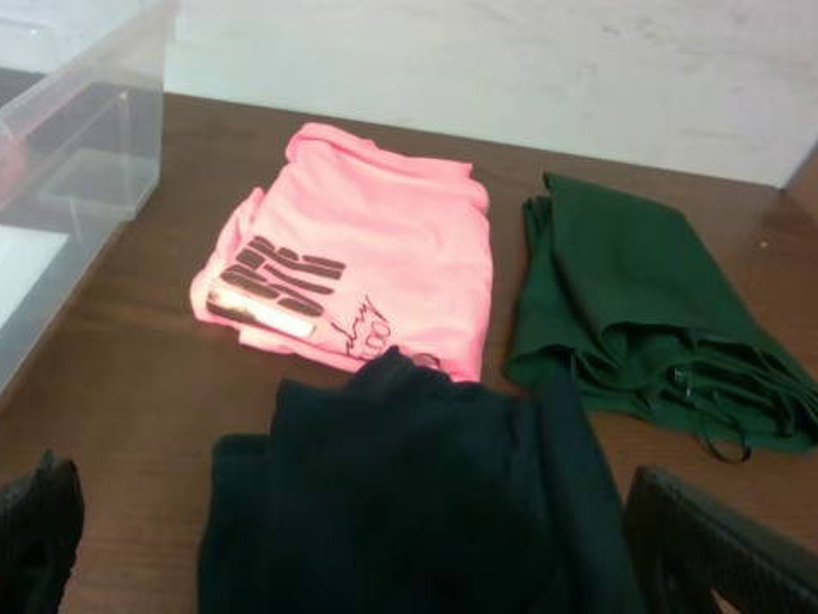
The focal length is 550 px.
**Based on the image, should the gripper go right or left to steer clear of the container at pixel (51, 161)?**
Right.

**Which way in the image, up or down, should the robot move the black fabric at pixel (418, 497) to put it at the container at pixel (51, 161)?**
Up.

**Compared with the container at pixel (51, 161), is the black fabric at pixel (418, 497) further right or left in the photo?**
Right.

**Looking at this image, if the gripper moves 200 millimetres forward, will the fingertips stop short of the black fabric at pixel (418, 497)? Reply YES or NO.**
NO.

